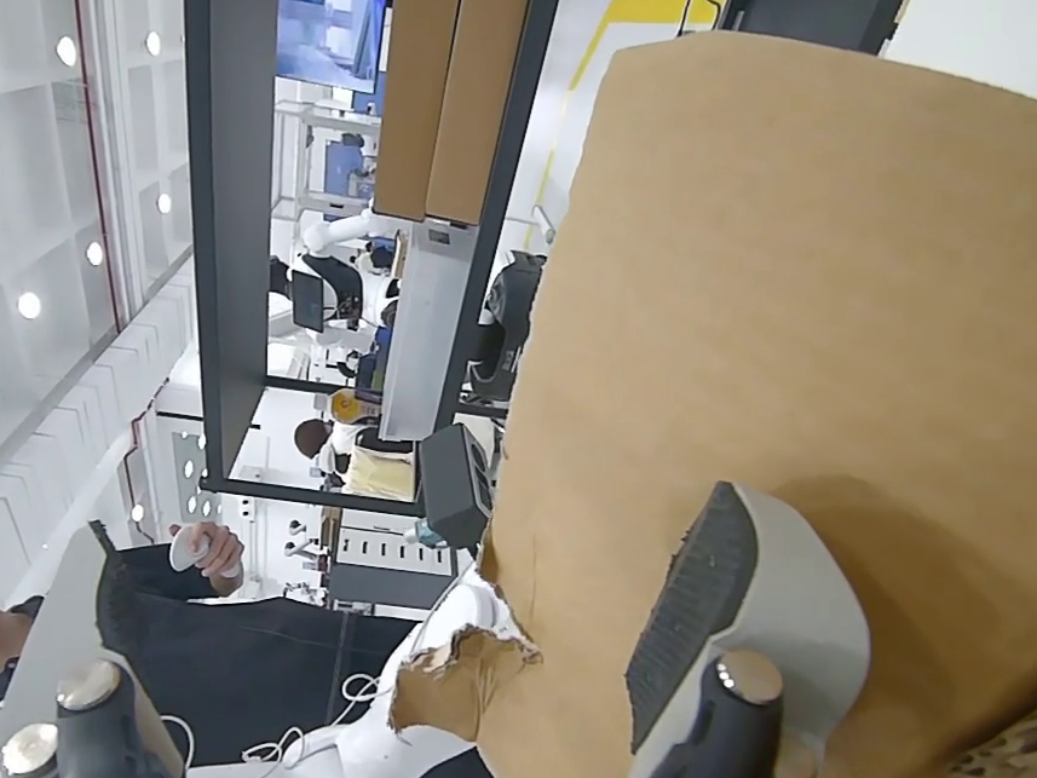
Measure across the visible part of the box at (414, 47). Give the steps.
Physical size ≈ 6.2 cm
Edges: (388, 45), (451, 52)
Apparent size = √((451 - 388)² + (52 - 45)²) = 63 px
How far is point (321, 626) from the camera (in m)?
0.945
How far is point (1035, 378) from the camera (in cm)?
7.6
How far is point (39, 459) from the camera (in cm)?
402.4
